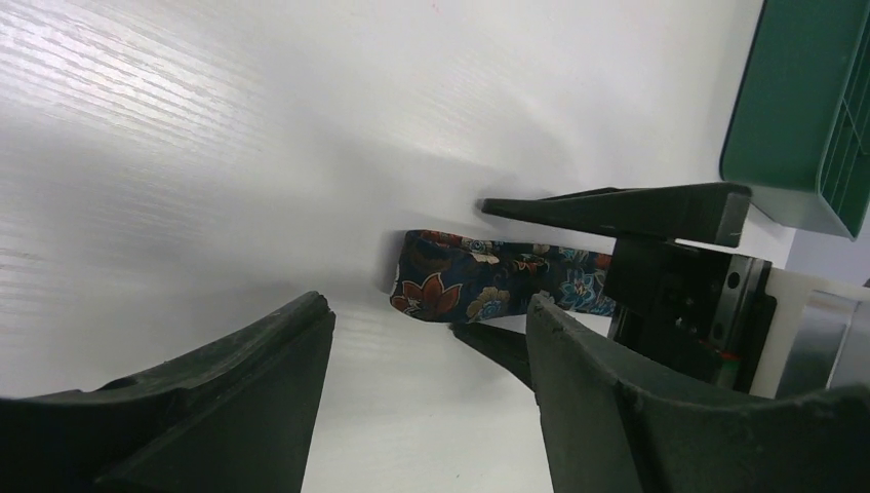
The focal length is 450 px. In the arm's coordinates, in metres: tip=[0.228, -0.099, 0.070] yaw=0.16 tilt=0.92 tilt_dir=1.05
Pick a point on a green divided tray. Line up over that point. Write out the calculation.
Green divided tray: pixel (795, 153)
Going straight down, the gripper lands at: (341, 264)
Offset right in the image ≈ 0.421 m
Offset up in the image ≈ 0.051 m
Image right, in the arm's axes = (cos(yaw), sin(yaw)) = (cos(0.16), sin(0.16)) = (0.987, 0.159)
Image up, in the arm's axes = (-sin(yaw), cos(yaw)) = (-0.159, 0.987)
Move = offset right × image right + offset up × image up = 0.421 × (0.987, 0.159) + 0.051 × (-0.159, 0.987) = (0.407, 0.117) m
Goal = tip + move = (0.228, -0.099) + (0.407, 0.117) = (0.635, 0.018) m
Distance to move = √(0.407² + 0.117²) = 0.423 m
Lined up to begin with (within 0.02 m)? 0.423 ≥ 0.02, so no
